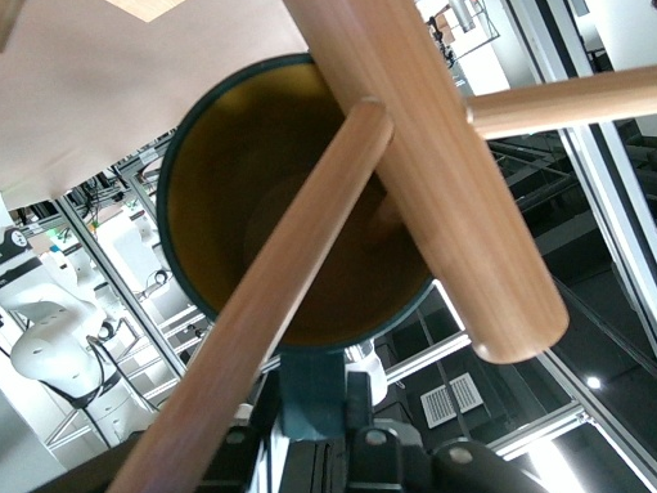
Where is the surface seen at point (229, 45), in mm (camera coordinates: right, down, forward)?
(-205, -416, 1024)

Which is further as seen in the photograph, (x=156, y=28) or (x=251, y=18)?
(x=251, y=18)

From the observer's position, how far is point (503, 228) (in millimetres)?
107

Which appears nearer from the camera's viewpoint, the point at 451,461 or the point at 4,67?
the point at 451,461

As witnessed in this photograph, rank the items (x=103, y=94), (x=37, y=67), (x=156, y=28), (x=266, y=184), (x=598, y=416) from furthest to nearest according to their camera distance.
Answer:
(x=598, y=416) → (x=103, y=94) → (x=156, y=28) → (x=37, y=67) → (x=266, y=184)

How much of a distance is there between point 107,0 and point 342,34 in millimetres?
505

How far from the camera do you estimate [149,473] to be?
7.3 centimetres

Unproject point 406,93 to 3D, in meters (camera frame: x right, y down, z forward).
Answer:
(0.016, -0.031, 0.101)

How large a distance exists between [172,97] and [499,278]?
4.046 feet

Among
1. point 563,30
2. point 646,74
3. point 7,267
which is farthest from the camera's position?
point 7,267

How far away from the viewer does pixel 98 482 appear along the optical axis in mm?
100

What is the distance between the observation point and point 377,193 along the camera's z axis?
158mm

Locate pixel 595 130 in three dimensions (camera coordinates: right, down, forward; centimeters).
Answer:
(27.2, -11.7, 48.9)

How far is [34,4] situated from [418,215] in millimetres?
495

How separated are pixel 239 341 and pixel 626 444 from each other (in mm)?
1387

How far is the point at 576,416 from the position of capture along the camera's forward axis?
1.291 m

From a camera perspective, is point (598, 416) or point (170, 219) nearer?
point (170, 219)

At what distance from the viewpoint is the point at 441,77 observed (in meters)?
0.102

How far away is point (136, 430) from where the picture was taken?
3.667 feet

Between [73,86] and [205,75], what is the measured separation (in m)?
0.471

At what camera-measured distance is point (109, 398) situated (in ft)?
3.710

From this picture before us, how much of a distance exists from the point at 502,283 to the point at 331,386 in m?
0.054

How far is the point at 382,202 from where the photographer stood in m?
0.155
